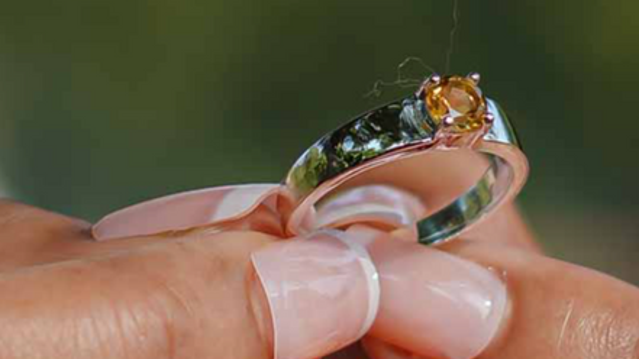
I need the actual distance from the citrine gemstone at (455,103) to the ring at (412,138), not the on-screen one.
Answer:
I get 5 mm.
